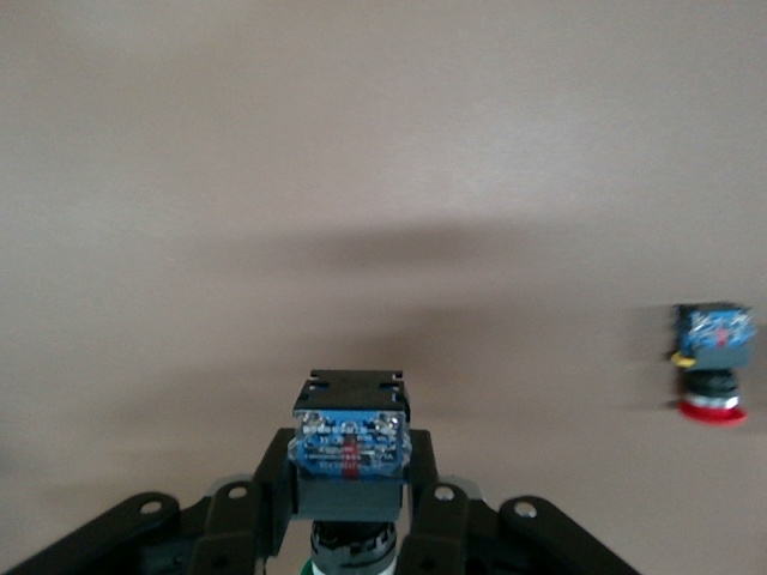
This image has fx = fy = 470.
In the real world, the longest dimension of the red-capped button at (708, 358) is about 8.0 centimetres.
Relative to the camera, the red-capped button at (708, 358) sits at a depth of 29.5 centimetres.
